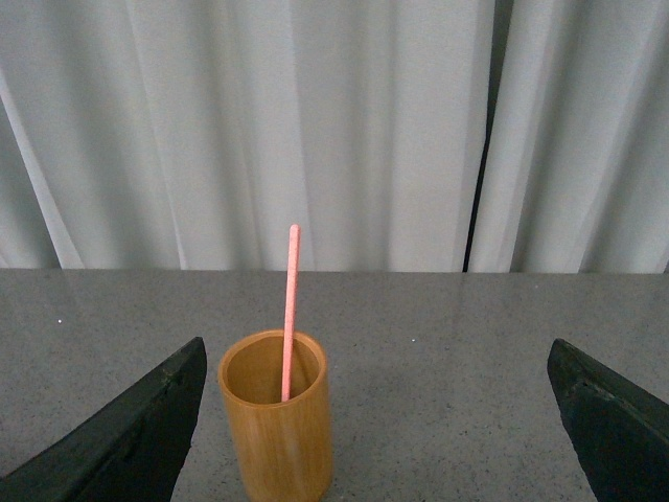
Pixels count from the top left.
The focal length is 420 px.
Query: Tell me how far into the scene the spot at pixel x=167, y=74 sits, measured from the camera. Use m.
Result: Estimated at 0.518 m.
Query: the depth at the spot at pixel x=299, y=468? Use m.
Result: 0.305 m, roughly.
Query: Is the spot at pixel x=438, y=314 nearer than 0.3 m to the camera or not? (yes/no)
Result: No.
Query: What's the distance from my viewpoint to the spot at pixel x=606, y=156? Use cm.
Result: It's roughly 55.2 cm from the lens.
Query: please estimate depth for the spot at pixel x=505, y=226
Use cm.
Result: About 61.5 cm.
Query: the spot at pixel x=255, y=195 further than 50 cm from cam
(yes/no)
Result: Yes.
